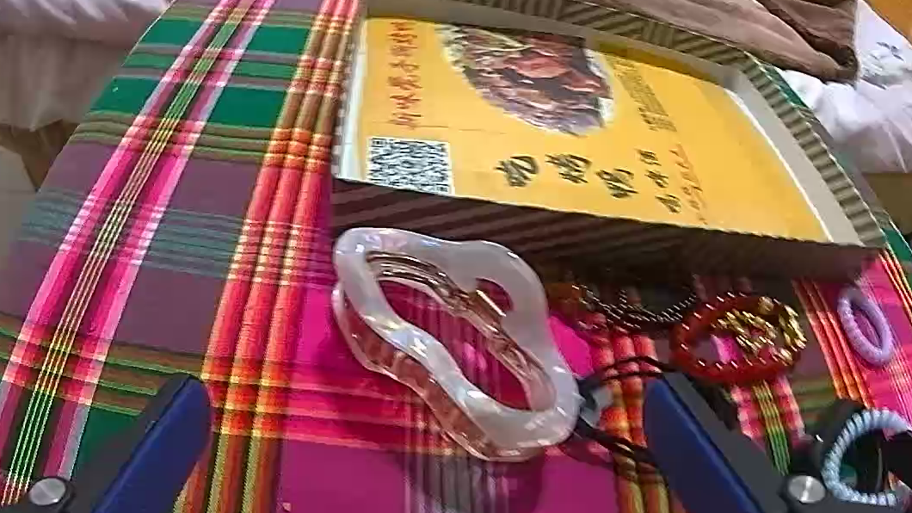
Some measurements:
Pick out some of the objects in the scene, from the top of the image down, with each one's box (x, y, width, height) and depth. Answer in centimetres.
1. clear plastic hair claw: [331, 228, 250, 232], 17.2 cm
2. purple hair tie: [837, 285, 57, 82], 24.1 cm
3. red bead bracelet: [669, 293, 137, 93], 22.2 cm

